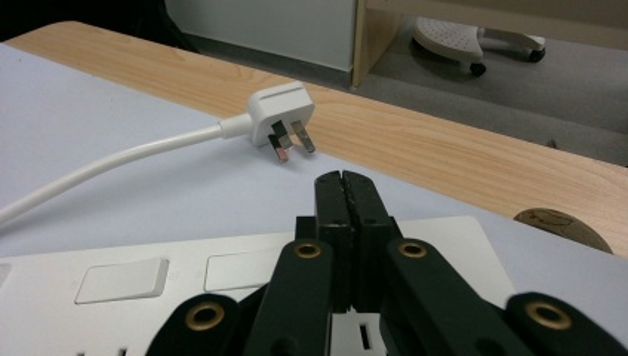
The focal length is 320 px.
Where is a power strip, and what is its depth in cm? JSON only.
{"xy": [91, 300], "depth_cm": 10.8}
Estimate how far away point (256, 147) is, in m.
0.196
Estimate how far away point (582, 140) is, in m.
1.132
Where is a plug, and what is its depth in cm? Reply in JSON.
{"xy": [280, 107], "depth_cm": 17.0}
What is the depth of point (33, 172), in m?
0.187
